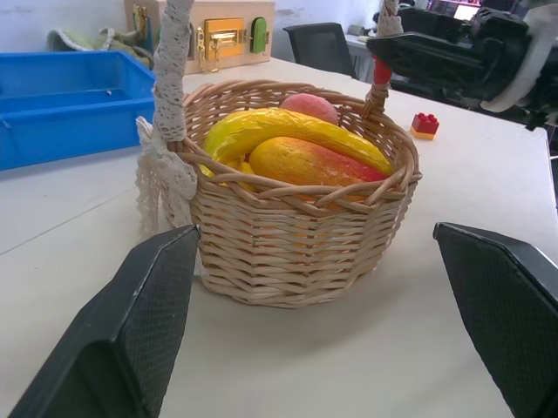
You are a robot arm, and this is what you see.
If the camera fired its flash, would the red-to-yellow mango catch less of that light than the small red toy brick at pixel 425,125?
Answer:
no
Would shifting the curved yellow toy banana to the right, in the camera's view, reduce its clearance from the small red toy brick at pixel 425,125?
Answer:
yes
From the camera's spot, on which side of the curved yellow toy banana should I tell someone to look for the small red toy brick at pixel 425,125, right or left?
Answer:
right
Would an on-camera flash light the small red toy brick at pixel 425,125 less strongly than the red-to-yellow mango?
Answer:
yes
